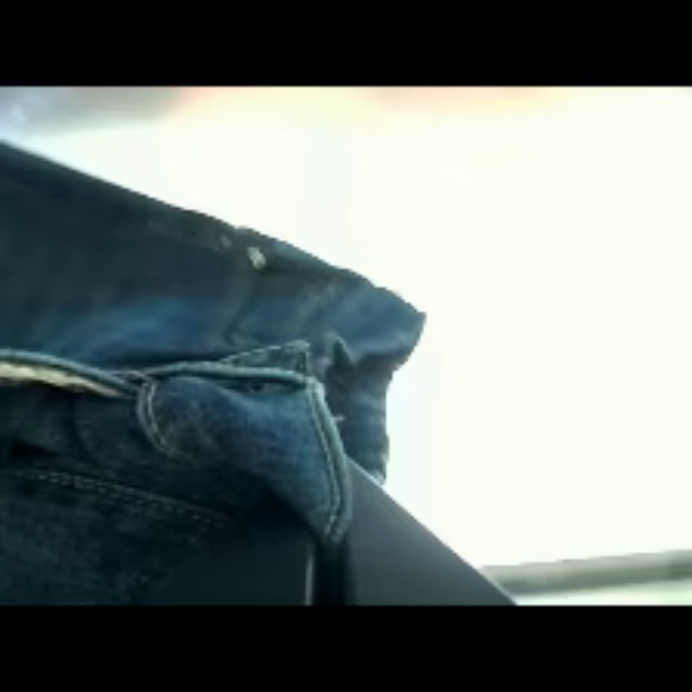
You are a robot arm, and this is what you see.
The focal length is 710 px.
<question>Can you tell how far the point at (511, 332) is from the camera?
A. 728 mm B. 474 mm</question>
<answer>B. 474 mm</answer>
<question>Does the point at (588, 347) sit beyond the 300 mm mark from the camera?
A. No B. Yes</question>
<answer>B. Yes</answer>
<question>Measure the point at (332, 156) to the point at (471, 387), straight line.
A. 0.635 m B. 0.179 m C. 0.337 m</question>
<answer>B. 0.179 m</answer>
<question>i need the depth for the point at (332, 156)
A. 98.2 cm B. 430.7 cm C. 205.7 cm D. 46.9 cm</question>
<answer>D. 46.9 cm</answer>
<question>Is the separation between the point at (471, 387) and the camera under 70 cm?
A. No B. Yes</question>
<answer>B. Yes</answer>
